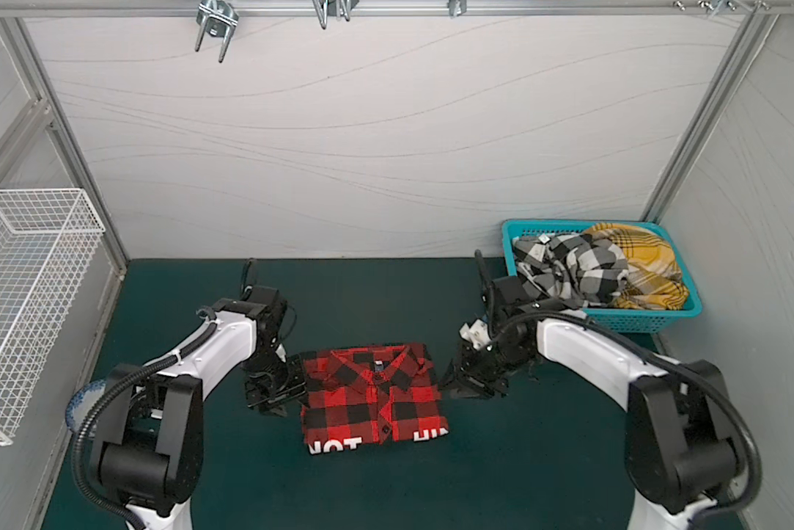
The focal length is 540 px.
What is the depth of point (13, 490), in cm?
87.0
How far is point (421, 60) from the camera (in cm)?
91.3
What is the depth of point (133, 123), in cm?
101.2
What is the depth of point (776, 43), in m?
0.872
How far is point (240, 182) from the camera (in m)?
1.095
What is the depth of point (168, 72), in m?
0.933
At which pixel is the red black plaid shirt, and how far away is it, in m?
(351, 397), 0.957 m
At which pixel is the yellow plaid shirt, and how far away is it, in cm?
(654, 280), 106.9 cm
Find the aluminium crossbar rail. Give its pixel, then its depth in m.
(421, 1), 0.812 m
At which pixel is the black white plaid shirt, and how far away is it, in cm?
(600, 268), 106.7 cm
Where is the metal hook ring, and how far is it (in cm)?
(457, 7), 80.5 cm
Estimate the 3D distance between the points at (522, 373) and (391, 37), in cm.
58.5
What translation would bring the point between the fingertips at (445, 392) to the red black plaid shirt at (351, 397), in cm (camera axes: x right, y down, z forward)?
-16.4, 1.3, 2.3
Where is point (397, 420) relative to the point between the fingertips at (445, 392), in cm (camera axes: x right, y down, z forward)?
-8.4, 4.9, -0.2
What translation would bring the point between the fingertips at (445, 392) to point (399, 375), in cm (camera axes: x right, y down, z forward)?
-7.4, -2.1, 6.9
